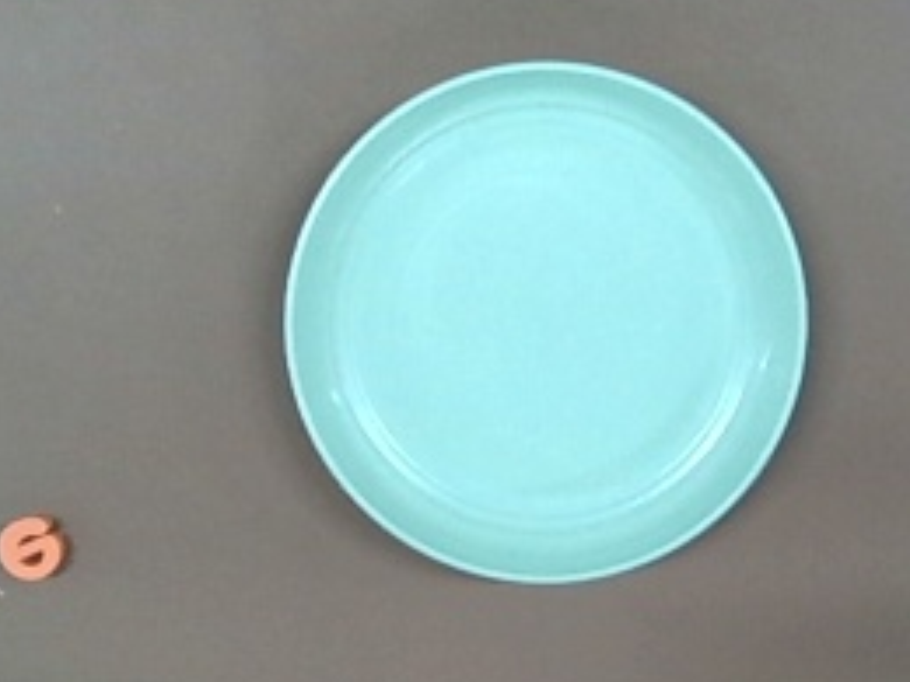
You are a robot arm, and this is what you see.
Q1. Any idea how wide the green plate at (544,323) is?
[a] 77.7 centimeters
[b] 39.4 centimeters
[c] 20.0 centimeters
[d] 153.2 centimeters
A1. c

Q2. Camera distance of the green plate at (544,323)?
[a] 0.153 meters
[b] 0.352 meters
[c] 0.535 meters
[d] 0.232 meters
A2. c

